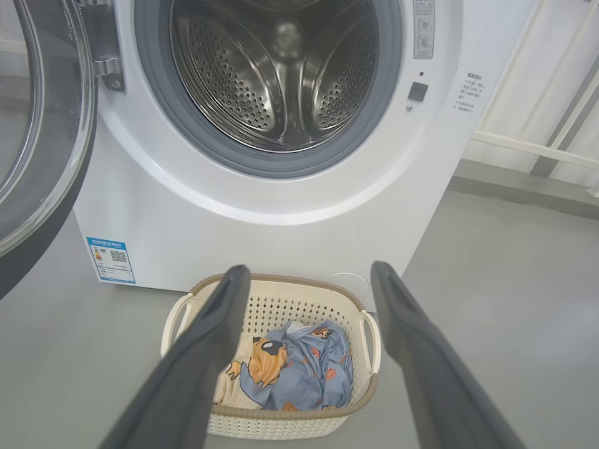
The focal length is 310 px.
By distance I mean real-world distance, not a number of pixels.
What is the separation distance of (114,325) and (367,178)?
496mm

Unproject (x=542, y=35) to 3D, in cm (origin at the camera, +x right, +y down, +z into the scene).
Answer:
(87.3, -68.2, 101.0)

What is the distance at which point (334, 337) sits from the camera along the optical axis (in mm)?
498

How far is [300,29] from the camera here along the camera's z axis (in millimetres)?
604

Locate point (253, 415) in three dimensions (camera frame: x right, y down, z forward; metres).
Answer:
(-0.051, 0.213, 0.350)

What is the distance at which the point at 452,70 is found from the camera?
368 mm

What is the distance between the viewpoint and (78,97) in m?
0.315

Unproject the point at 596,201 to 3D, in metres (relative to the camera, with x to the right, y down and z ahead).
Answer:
(1.315, -0.102, 1.253)

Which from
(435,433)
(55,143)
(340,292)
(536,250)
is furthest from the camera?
(536,250)

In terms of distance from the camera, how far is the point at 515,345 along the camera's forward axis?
634 mm

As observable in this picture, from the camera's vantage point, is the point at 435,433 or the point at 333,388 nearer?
the point at 435,433

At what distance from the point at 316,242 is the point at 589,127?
1440 millimetres

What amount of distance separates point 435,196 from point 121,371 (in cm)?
55.4

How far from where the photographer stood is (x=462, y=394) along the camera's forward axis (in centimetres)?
5.9

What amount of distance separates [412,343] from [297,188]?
0.420m

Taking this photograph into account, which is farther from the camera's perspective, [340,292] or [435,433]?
[340,292]

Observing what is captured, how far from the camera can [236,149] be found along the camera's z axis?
458 millimetres

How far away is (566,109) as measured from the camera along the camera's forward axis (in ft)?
3.839

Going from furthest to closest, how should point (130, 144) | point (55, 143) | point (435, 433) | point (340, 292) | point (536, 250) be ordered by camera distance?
point (536, 250) > point (340, 292) > point (130, 144) > point (55, 143) > point (435, 433)

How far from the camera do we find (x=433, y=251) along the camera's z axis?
87.8 cm

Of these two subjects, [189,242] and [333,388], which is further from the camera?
[189,242]

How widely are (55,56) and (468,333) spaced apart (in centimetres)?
79.4

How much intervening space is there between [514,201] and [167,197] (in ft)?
4.487
